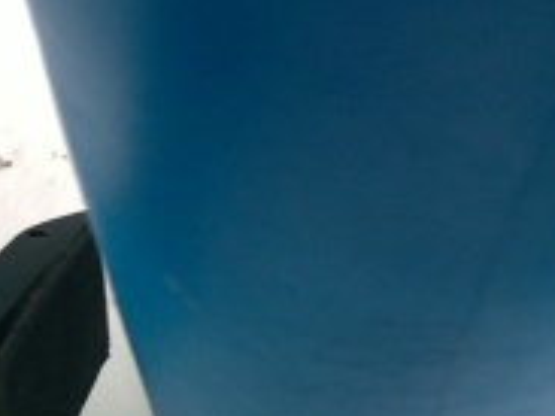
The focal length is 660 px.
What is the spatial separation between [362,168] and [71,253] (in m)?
0.05

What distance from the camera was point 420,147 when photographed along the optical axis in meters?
0.05

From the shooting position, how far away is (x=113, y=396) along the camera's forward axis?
0.520 feet

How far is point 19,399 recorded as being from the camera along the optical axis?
0.229 feet

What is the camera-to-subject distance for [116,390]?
0.16 meters

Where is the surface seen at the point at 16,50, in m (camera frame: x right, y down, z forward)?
(-0.095, -0.057, 0.238)

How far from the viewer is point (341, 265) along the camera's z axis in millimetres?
60

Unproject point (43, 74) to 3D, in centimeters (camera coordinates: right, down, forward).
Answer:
(-8.2, -4.7, 23.0)

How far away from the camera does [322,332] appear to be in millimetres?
65

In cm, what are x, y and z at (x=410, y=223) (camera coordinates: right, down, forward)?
(1.1, 0.1, 5.6)

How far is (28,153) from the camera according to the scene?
207mm

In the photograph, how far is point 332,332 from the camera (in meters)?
0.07

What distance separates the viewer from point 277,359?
2.70 inches
